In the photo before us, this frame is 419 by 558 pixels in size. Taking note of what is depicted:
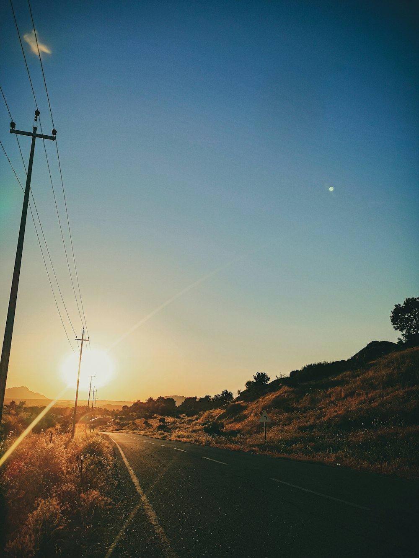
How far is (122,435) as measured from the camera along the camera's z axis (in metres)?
42.8

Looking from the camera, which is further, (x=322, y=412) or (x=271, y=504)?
(x=322, y=412)

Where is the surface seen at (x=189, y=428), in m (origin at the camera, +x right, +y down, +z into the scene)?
(-3.09, 22.76, 46.47)

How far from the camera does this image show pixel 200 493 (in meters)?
7.36

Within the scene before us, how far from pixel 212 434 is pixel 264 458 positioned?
22339 mm

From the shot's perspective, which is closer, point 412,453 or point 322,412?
point 412,453

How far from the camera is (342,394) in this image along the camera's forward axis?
3044 centimetres

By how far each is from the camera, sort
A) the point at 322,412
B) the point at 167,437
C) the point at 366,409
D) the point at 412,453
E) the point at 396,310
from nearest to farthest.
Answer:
the point at 412,453 < the point at 366,409 < the point at 322,412 < the point at 167,437 < the point at 396,310

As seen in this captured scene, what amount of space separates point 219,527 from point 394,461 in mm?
10469

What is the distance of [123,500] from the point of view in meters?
6.92

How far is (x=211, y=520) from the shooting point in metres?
5.36

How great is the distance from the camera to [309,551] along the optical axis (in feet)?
13.3

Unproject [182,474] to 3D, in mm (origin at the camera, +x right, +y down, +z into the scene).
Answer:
(-884, 6383, 10008)

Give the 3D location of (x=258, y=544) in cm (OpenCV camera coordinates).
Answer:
(69, 371, 427)

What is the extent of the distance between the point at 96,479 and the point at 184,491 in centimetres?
272

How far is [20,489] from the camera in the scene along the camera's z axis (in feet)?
21.9

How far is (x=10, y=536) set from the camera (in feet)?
14.7

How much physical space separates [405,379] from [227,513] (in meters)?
27.3

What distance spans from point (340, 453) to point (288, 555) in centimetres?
1308

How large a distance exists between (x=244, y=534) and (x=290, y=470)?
646 cm

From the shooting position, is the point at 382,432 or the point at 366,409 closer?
the point at 382,432

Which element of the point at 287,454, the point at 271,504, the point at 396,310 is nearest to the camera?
the point at 271,504

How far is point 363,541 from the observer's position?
14.1ft
